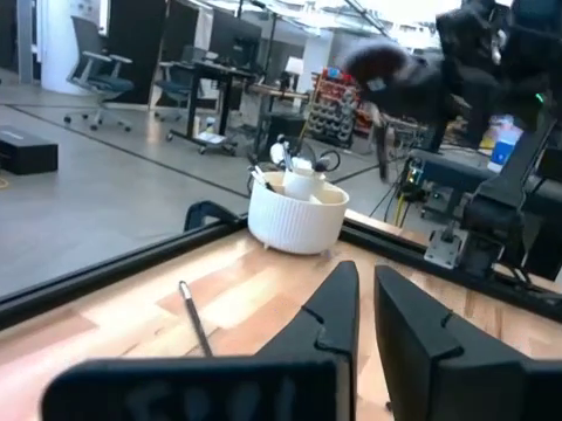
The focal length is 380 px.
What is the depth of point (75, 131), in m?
3.867
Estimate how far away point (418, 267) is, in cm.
62.6
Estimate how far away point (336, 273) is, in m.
0.098
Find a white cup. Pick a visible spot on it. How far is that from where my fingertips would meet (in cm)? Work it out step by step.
Where the fingertips would meet: pixel (371, 280), depth: about 11.0 cm
White cup: pixel (302, 181), depth: about 55.8 cm
Forward = object depth - fingertip depth = 55.8 - 11.0 = 44.8 cm
Right of the fingertips: about -5.9 cm
Down from the fingertips: about -6.6 cm
Total distance = sqrt(forward^2 + right^2 + down^2) = sqrt(44.8^2 + (-5.9)^2 + (-6.6)^2) = 45.7 cm
